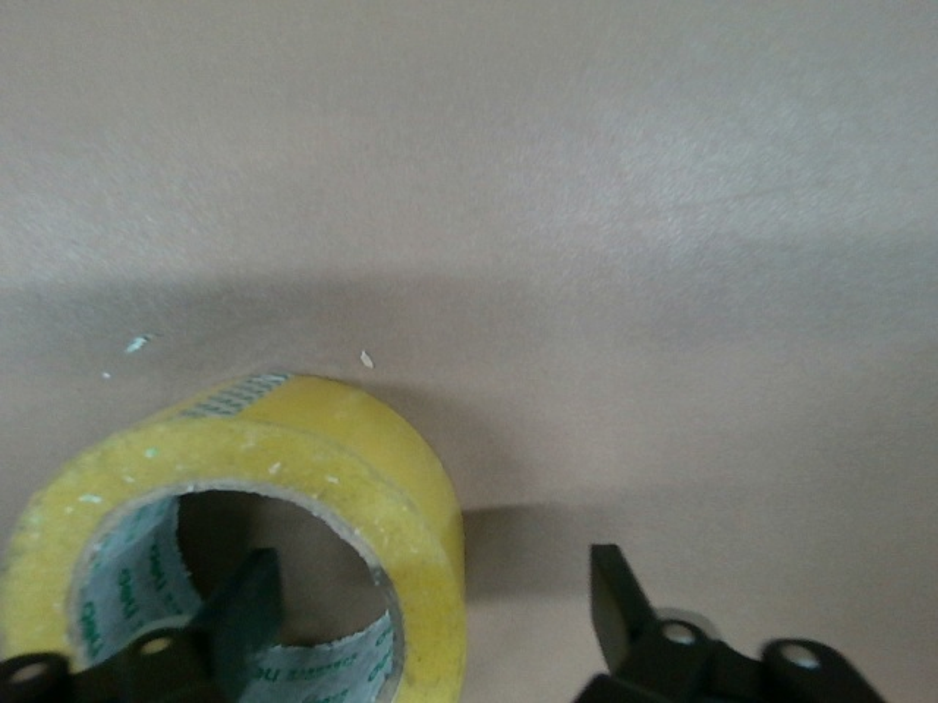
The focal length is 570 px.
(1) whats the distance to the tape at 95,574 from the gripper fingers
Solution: 8.7 centimeters
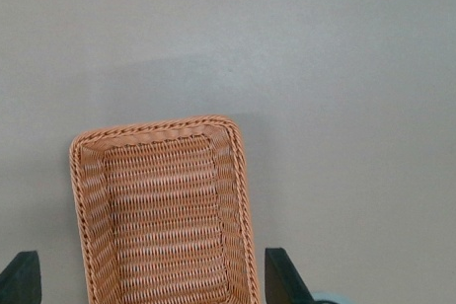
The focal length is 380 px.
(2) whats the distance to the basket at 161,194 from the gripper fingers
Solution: 43.9 centimeters
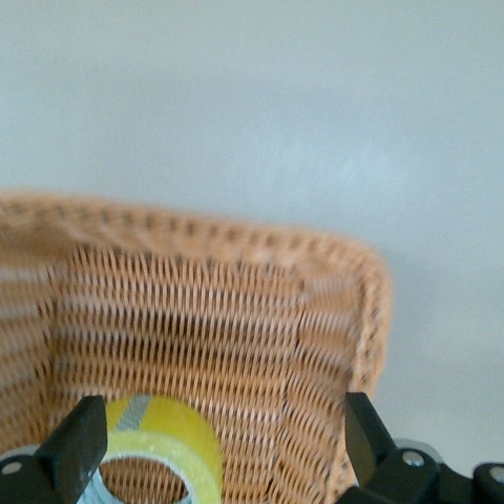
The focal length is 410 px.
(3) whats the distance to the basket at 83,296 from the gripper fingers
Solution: 16.2 centimeters
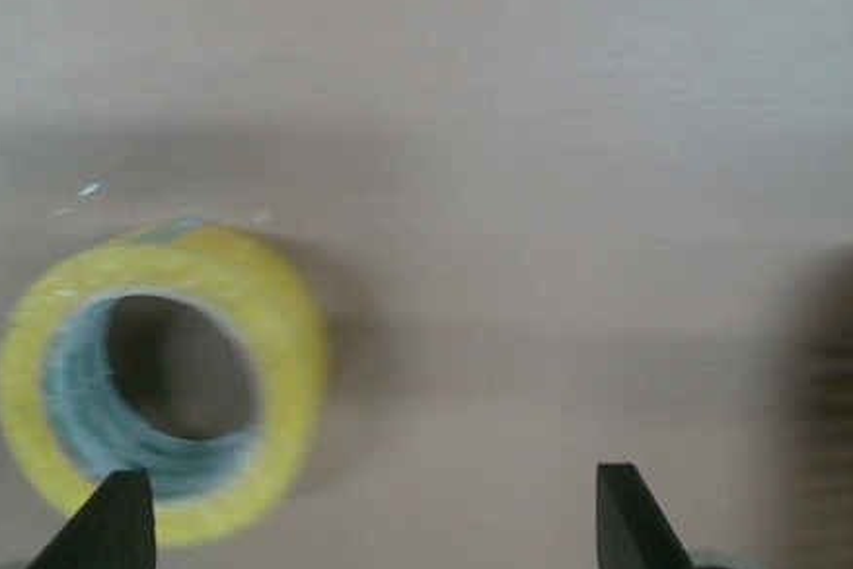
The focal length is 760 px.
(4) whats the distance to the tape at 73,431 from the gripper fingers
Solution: 16.3 centimeters
